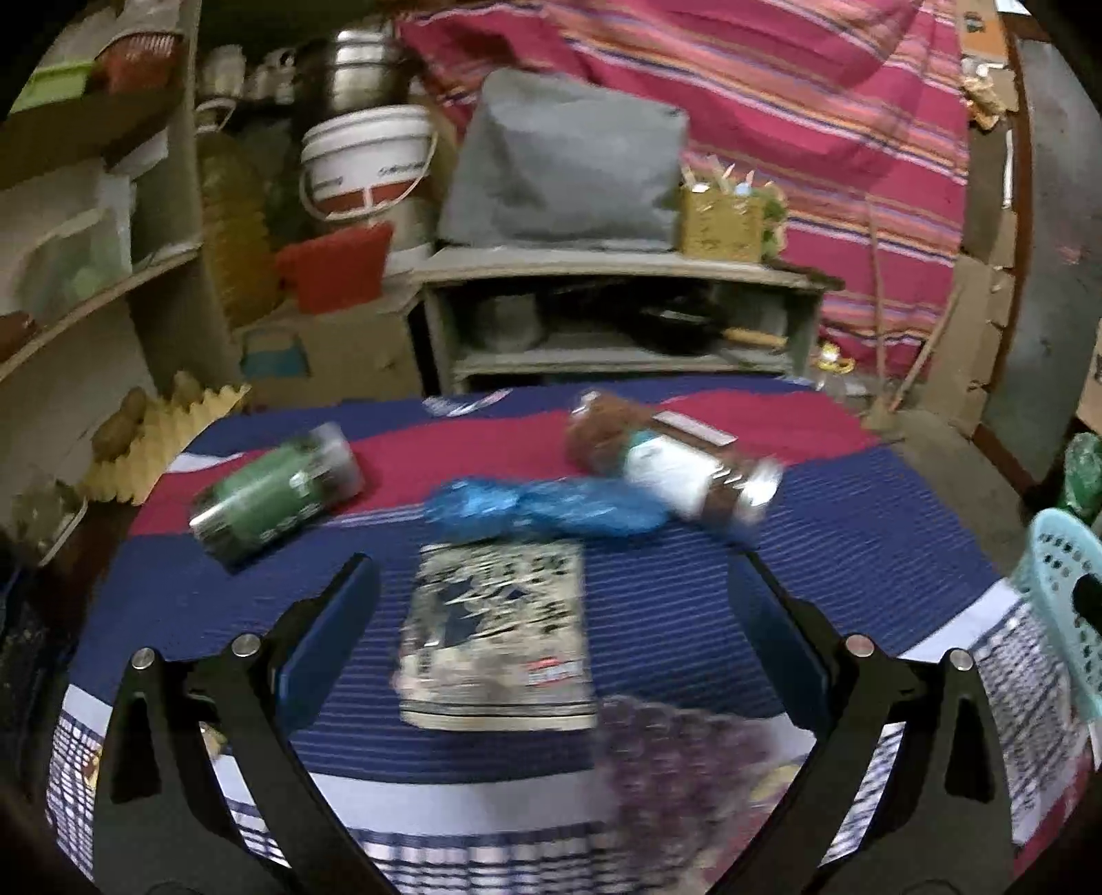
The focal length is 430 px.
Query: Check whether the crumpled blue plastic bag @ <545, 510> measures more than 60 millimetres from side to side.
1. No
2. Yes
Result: 1.
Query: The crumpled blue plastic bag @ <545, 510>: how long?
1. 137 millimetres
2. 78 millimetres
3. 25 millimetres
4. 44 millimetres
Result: 1.
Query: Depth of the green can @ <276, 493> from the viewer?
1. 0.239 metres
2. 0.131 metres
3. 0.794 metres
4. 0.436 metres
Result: 1.
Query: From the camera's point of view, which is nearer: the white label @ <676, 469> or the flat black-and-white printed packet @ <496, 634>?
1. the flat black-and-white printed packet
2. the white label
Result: 1.
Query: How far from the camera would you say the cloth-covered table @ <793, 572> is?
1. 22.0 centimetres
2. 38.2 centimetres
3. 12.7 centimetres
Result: 1.
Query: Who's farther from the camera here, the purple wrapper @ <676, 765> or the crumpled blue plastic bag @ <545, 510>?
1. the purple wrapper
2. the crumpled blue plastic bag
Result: 2.
